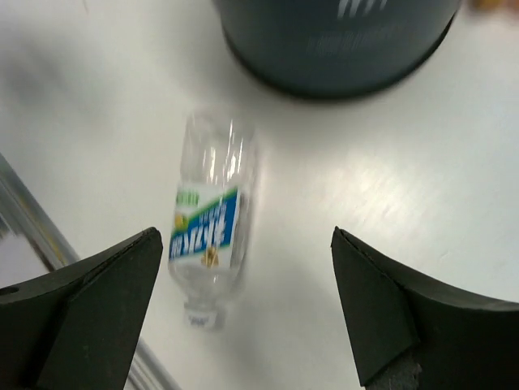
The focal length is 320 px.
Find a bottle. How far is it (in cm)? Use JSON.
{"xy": [209, 236], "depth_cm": 27.0}
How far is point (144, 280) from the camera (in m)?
0.13
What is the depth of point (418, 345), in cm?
6.8
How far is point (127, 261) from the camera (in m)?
0.11
